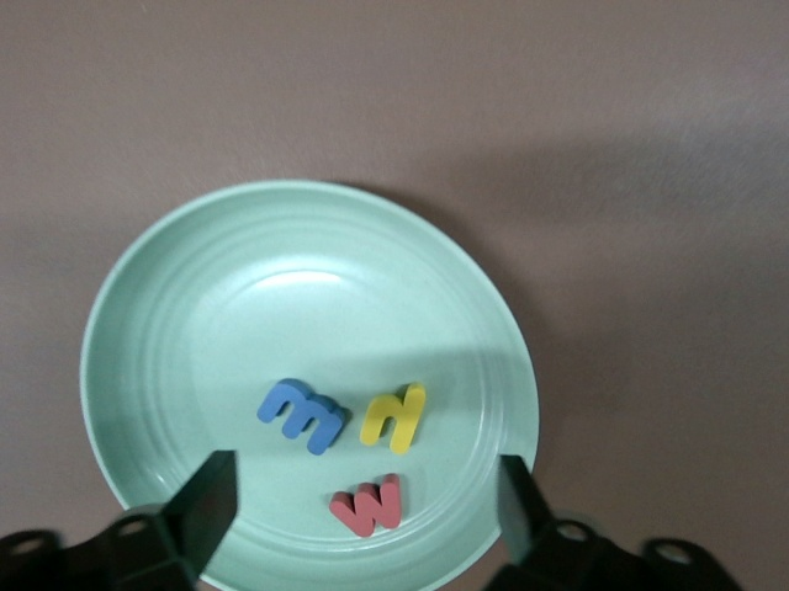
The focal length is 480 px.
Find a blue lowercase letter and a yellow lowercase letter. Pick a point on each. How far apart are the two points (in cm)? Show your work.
Blue lowercase letter: at (301, 415), depth ≈ 22.1 cm
Yellow lowercase letter: at (396, 415), depth ≈ 21.7 cm
Offset across the image ≈ 4.4 cm
Depth offset = 22.1 - 21.7 = 0.4 cm
Total distance = √(offset across the image² + depth offset²) = √(4.4² + 0.4²) = 4.4 cm
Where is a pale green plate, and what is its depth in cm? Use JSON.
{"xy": [147, 309], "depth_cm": 21.5}
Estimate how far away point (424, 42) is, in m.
0.193
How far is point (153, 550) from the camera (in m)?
0.097
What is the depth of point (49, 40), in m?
0.208
